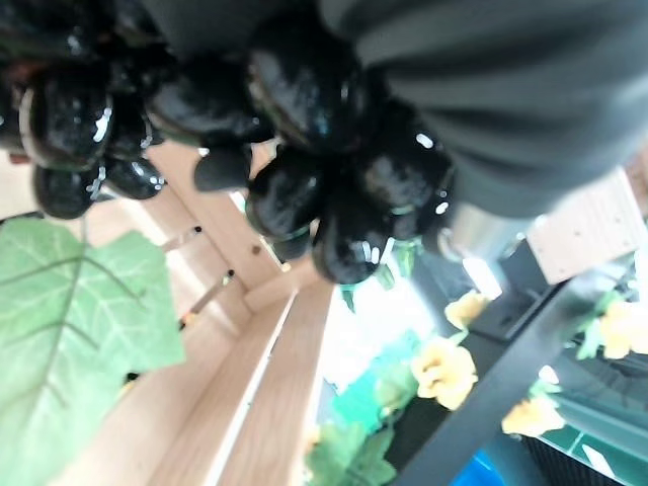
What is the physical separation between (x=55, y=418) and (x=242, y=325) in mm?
279

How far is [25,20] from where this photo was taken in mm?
69

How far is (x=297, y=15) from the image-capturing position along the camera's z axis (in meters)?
0.063

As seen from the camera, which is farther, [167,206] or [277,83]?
[167,206]

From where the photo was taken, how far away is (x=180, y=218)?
428mm

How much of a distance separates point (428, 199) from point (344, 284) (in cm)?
3.4

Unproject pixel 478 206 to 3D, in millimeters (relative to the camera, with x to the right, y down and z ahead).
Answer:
(33, -13, 72)

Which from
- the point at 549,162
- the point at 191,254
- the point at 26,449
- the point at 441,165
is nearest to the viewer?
the point at 549,162

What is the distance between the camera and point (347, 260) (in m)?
0.087

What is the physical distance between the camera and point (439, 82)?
0.174ft

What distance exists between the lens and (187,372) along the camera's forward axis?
0.325 m

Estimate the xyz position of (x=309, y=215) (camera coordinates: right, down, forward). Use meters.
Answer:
(-0.006, -0.013, 0.089)

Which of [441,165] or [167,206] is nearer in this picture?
[441,165]

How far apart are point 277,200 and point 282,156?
12 millimetres

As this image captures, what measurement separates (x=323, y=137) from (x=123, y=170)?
0.081 m

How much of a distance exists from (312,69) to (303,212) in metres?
0.035

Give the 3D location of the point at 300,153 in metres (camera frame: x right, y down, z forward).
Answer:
(-0.008, -0.028, 0.082)

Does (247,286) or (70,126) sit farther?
(247,286)

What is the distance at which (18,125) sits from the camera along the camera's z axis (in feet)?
0.288

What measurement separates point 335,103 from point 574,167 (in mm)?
45

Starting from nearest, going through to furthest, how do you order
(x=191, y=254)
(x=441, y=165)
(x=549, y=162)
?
1. (x=549, y=162)
2. (x=441, y=165)
3. (x=191, y=254)

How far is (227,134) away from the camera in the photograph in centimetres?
8.3

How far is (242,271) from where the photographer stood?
46.0cm
